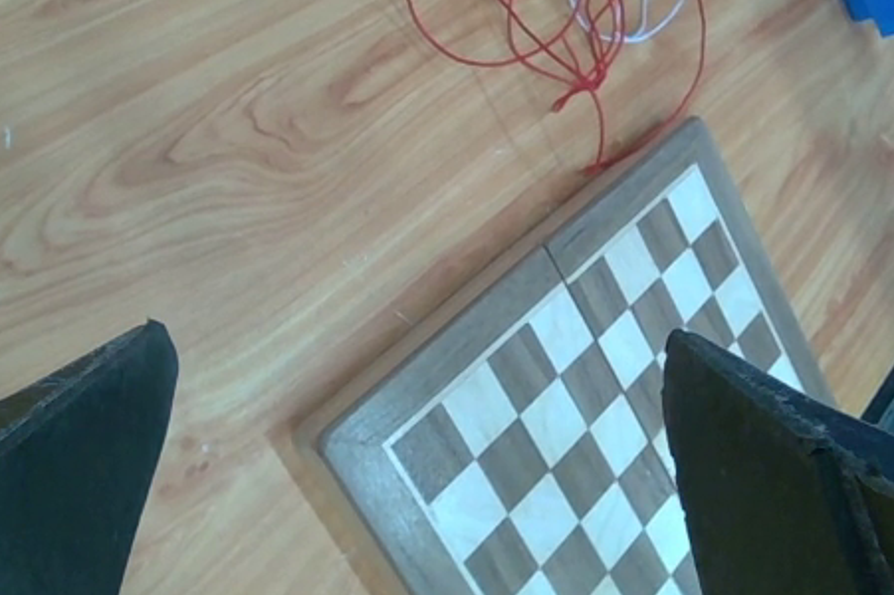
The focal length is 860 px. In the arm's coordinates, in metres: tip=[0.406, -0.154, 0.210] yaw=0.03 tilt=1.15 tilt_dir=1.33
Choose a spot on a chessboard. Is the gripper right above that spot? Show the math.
Chessboard: at (490, 447)
Spot straight below the gripper: (138, 373)
Error right in the picture ≈ 0.148 m
Error up in the picture ≈ -0.027 m
Picture right, in the arm's axes = (cos(yaw), sin(yaw)) = (cos(0.03), sin(0.03)) = (1.000, 0.030)
Picture up, in the arm's axes = (-sin(yaw), cos(yaw)) = (-0.030, 1.000)
Move = error right × picture right + error up × picture up = 0.148 × (1.000, 0.030) + (-0.027) × (-0.030, 1.000) = (0.149, -0.023) m
New position = tip + move = (0.406, -0.154) + (0.149, -0.023) = (0.555, -0.177) m
Length of the move = √(0.149² + (-0.023)²) = 0.151 m
Lined up (within 0.02 m)? 0.151 ≥ 0.02, so no
